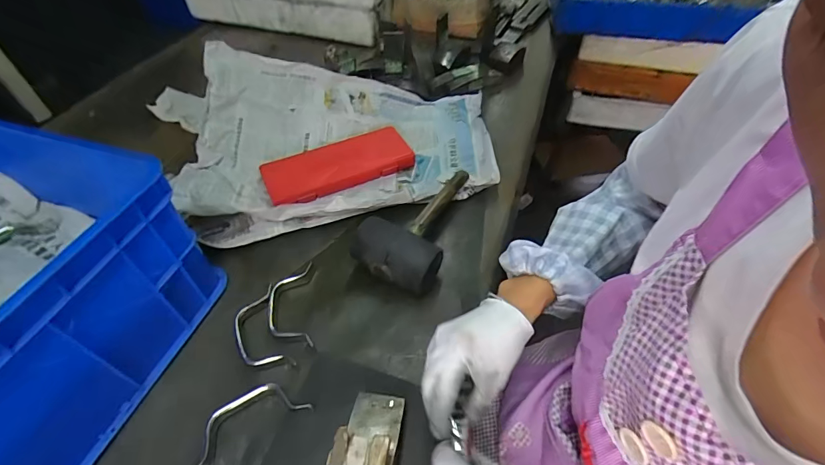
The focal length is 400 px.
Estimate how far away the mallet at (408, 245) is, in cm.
59.4
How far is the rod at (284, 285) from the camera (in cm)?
52.8
